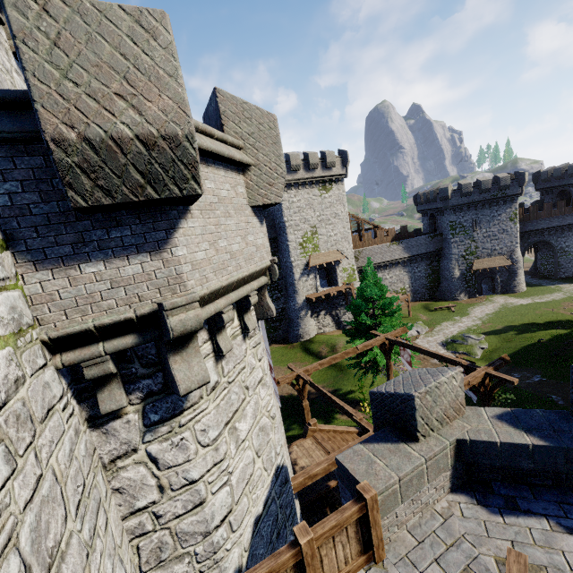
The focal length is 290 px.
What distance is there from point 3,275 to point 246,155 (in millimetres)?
4428

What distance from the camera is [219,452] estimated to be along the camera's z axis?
5.03 metres

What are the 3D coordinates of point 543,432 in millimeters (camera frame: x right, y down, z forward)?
(4408, 2507, 4906)

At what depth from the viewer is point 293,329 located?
37.6 metres

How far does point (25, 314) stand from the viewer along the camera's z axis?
3.02 metres

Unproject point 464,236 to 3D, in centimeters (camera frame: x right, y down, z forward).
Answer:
(2640, -738, 4256)

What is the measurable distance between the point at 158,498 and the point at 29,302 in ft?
11.4

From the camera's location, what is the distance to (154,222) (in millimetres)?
3680

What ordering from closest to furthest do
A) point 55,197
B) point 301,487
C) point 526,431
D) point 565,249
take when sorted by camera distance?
1. point 55,197
2. point 526,431
3. point 301,487
4. point 565,249

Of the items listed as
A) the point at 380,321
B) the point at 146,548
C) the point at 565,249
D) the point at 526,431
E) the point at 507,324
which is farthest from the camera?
the point at 565,249

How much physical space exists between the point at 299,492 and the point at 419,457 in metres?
8.37

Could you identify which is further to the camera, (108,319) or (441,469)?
(441,469)

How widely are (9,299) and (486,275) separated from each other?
52.9 meters

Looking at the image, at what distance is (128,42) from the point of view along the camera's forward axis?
2.80 m

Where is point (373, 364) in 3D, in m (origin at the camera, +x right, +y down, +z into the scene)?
(6.03, 5.41, 19.80)

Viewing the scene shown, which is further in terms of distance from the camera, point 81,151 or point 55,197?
point 55,197

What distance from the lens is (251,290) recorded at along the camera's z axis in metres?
5.90

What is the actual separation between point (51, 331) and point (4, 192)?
1538 mm

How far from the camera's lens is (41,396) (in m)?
2.90

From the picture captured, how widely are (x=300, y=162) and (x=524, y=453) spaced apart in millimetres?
33886

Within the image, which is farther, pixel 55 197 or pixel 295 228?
pixel 295 228

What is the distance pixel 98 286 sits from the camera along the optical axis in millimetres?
3463

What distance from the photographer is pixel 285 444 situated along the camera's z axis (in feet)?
32.2
